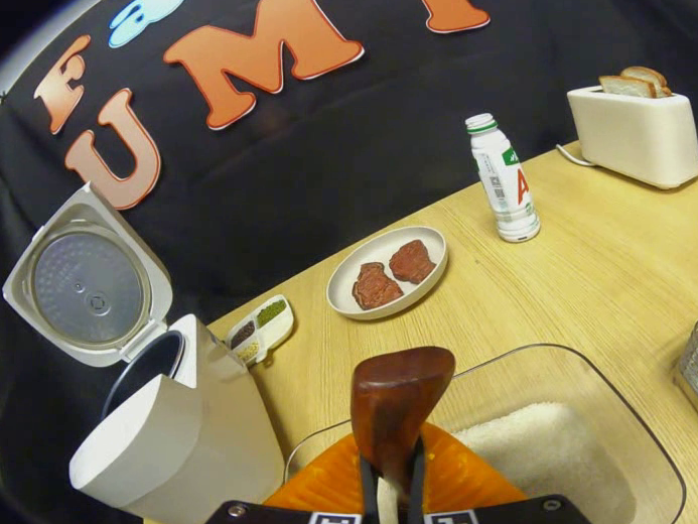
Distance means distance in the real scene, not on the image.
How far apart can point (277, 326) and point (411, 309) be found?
26.7 cm

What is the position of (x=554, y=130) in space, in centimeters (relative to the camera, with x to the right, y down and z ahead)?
(48.0, -37.7, 60.9)

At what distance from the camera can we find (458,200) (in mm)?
621

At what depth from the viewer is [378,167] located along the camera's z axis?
679 millimetres

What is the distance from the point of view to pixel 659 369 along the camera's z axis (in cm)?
15.8

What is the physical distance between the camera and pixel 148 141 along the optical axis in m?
0.602

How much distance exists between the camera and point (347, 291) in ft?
1.747

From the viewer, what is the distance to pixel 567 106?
0.569 metres

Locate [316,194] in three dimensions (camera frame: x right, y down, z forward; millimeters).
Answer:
(-74, -170, 710)

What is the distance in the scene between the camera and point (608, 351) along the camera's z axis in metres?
0.207

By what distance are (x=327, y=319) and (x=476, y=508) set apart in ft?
1.533

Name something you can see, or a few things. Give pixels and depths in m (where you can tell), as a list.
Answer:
- wooden spoon (395, 403): 0.083 m
- rice (543, 453)

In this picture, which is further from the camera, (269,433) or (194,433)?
(269,433)

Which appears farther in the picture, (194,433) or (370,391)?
(194,433)

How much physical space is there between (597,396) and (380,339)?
0.276 m

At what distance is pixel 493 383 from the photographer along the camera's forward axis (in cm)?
25.8

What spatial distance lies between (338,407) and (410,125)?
0.608m

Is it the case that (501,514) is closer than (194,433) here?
Yes
